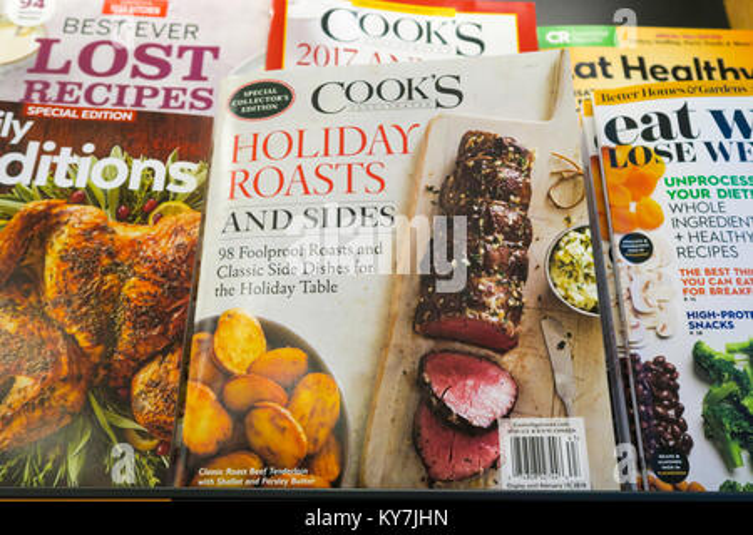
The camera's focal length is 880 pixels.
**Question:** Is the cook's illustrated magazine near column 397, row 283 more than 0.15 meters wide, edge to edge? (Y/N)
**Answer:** Y

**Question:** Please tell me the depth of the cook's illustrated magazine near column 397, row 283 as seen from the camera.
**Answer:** about 0.548 meters

